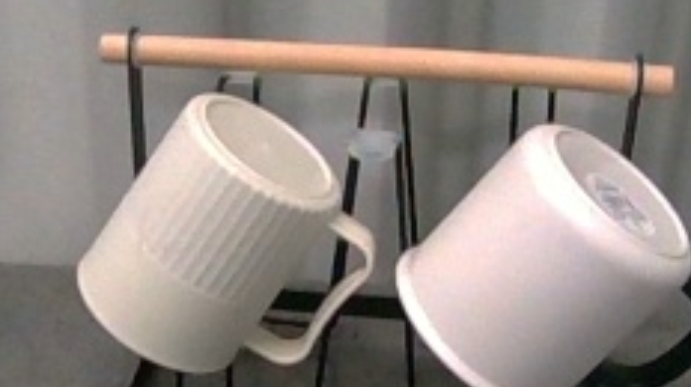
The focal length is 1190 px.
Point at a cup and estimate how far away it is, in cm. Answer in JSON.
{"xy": [230, 200], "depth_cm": 47.0}
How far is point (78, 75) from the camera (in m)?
0.643
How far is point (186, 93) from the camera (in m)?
0.560
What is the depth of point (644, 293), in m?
0.456
